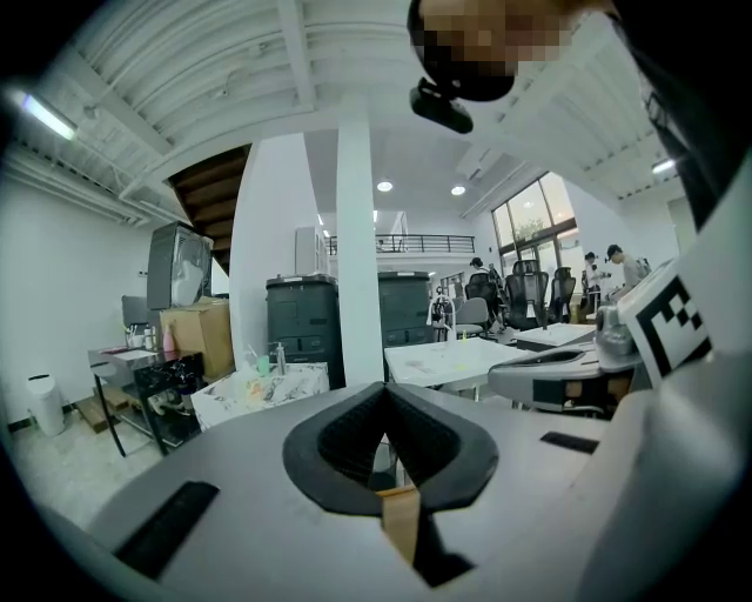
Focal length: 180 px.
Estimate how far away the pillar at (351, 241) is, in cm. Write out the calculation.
Actual size ≈ 20.4 cm
Endpoints: (337, 242), (375, 240)
Size in the image = sqrt((375 - 337)^2 + (242 - 240)^2) = 38 px
Depth = focal length * actual size / size in the image = 180 * 20.4 / 38 = 96.6 cm
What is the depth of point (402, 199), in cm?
604.0
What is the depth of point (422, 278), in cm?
130.1
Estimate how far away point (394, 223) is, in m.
6.628
